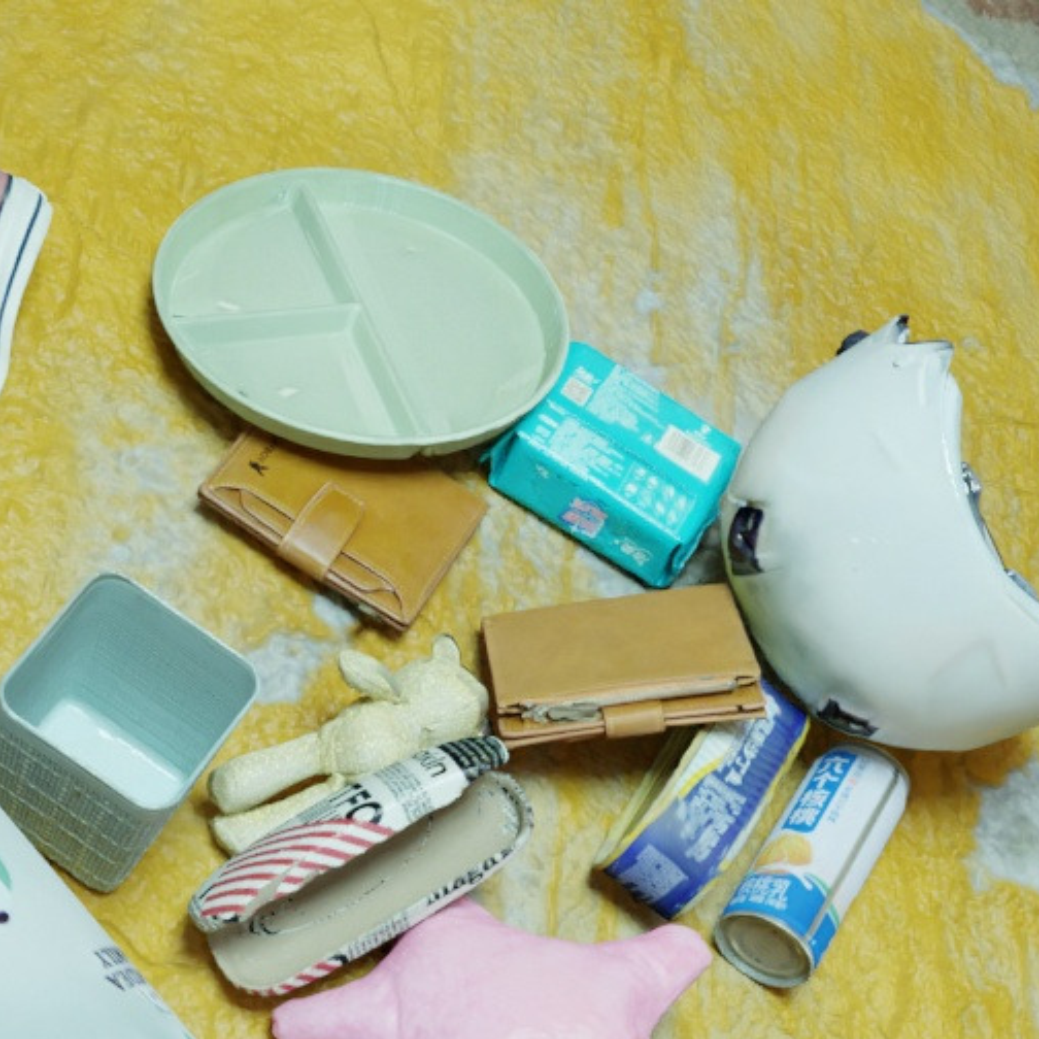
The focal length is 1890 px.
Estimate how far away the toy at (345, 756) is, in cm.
91.6
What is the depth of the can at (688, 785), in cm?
95.8
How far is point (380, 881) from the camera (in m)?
0.831
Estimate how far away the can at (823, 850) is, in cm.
97.2
